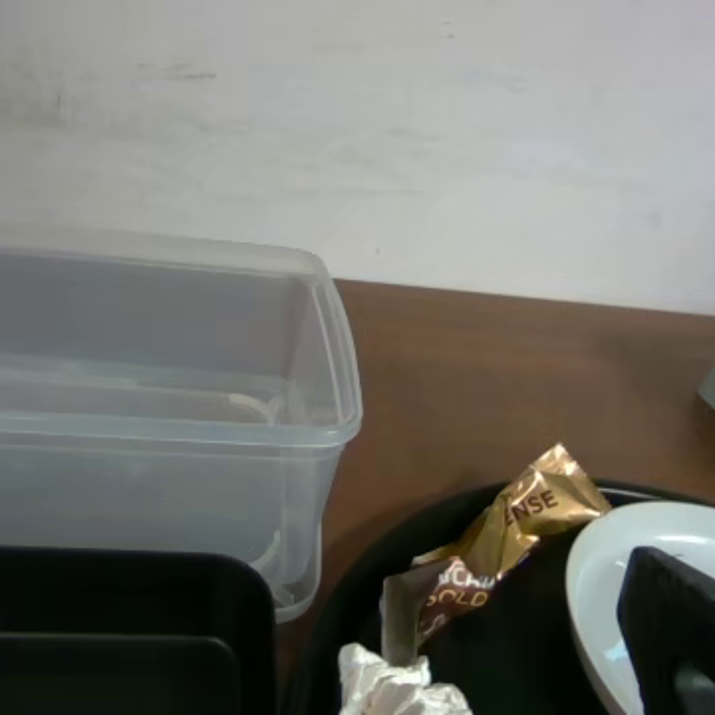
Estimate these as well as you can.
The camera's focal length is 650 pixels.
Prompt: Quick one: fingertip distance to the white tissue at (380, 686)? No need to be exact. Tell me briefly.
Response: My estimate: 6 inches.

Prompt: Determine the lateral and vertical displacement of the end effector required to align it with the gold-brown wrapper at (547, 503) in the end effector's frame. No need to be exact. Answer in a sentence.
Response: Move the gripper 5 inches to the right and 6 inches down.

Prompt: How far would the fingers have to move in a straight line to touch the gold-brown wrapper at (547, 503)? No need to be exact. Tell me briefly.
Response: Roughly 11 inches.

